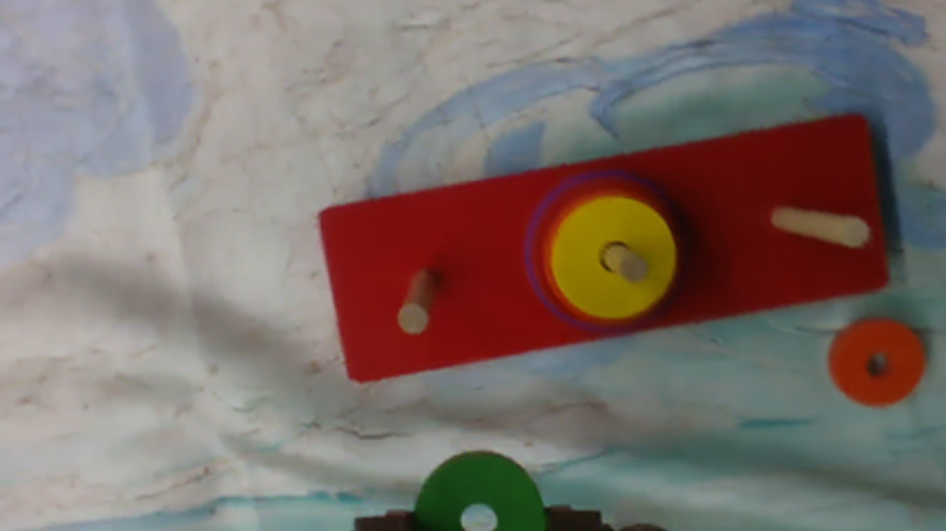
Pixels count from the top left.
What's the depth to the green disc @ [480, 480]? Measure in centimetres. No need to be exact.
17 cm
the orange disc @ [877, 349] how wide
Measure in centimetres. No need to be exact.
3 cm
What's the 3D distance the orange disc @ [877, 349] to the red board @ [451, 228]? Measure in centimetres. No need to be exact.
15 cm
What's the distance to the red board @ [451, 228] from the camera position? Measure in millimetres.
326 mm
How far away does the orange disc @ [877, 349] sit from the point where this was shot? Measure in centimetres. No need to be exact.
34 cm
